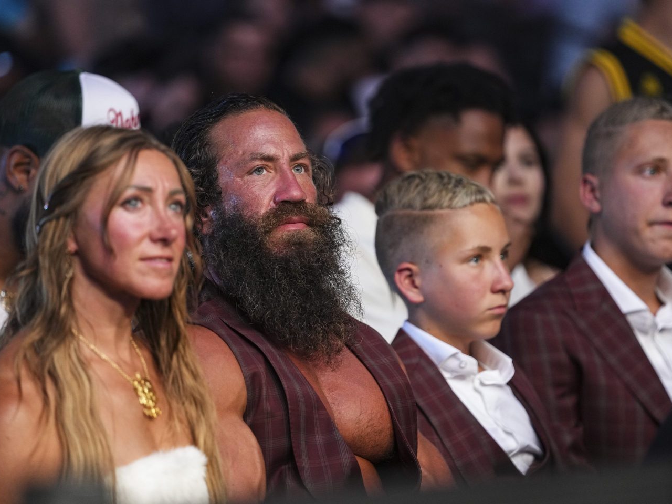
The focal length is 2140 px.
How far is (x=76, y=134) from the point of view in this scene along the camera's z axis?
14.0 ft

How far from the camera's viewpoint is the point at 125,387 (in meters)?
4.19

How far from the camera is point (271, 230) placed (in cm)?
527

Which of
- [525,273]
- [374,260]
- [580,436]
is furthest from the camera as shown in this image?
[525,273]

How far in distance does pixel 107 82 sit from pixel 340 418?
1.68m

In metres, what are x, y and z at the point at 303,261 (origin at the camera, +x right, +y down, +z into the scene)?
(-0.08, 0.02, 5.30)

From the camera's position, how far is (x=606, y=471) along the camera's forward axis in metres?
2.48

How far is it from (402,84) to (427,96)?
1.31 ft

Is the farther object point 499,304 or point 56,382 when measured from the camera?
point 499,304

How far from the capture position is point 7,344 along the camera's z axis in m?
4.12

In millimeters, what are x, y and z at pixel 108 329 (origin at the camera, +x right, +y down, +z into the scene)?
(-450, 154, 4247)

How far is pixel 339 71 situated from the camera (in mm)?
11625

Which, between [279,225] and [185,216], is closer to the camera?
[185,216]

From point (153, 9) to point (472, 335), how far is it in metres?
5.00

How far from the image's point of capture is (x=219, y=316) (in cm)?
518

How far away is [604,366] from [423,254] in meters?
0.74

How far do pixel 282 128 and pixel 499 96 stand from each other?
10.4 feet

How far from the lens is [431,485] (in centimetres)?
531

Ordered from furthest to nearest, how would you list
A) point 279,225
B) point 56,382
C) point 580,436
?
point 580,436 → point 279,225 → point 56,382

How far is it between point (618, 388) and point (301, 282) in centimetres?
154

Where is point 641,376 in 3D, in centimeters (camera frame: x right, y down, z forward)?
(93, 38, 651)

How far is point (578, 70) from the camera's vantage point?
32.2ft

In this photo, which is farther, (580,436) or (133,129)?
(580,436)
